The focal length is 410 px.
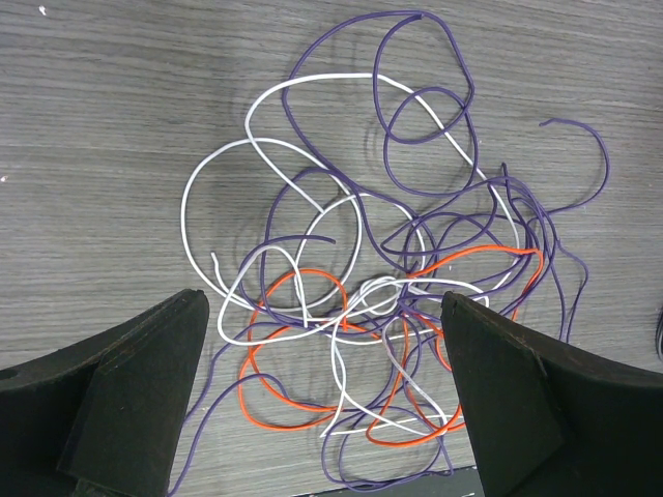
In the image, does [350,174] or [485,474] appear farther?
[350,174]

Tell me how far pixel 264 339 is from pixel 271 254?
5.0 cm

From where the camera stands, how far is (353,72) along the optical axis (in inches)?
8.01

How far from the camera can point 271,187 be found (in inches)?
8.32

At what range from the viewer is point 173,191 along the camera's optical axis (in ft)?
0.65

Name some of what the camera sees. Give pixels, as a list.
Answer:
- cables (393, 289)

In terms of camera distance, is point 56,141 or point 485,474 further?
point 56,141

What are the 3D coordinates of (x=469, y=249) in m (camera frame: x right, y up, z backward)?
(0.078, 0.001, -0.230)

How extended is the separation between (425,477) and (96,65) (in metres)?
0.34

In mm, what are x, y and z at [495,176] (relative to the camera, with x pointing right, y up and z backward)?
(99, 45, -245)

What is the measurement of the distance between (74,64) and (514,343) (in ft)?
0.65

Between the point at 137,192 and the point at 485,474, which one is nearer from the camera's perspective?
the point at 485,474

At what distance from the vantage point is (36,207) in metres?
0.18

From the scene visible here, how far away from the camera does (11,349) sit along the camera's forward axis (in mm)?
202

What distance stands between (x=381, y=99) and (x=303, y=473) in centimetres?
24.7

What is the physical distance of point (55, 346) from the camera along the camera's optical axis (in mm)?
207

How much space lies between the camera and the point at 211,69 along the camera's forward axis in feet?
0.61

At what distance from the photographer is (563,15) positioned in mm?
224
